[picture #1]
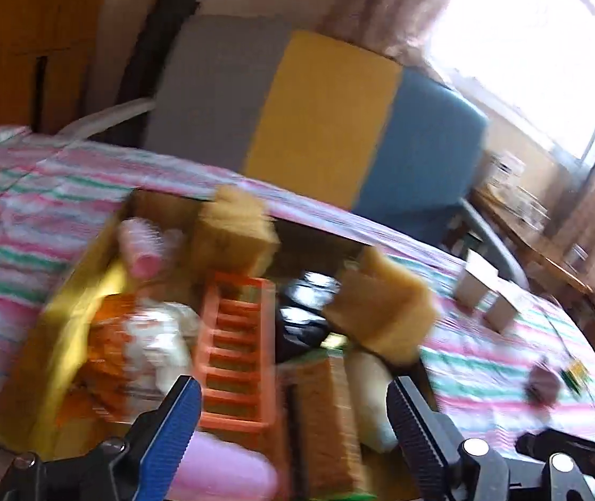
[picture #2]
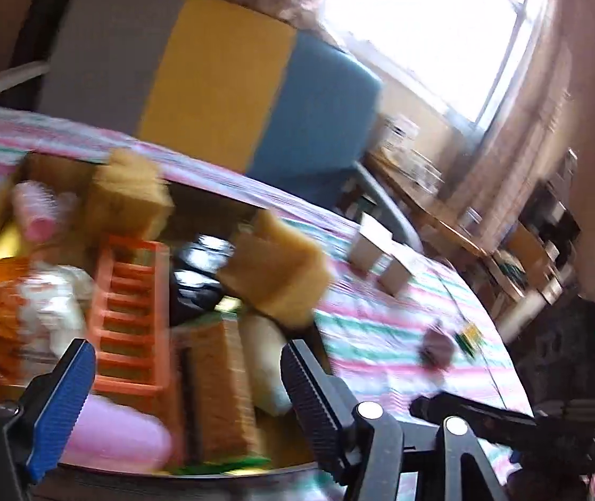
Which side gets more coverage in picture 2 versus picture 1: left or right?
Right.
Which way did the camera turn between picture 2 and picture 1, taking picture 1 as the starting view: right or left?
Right.
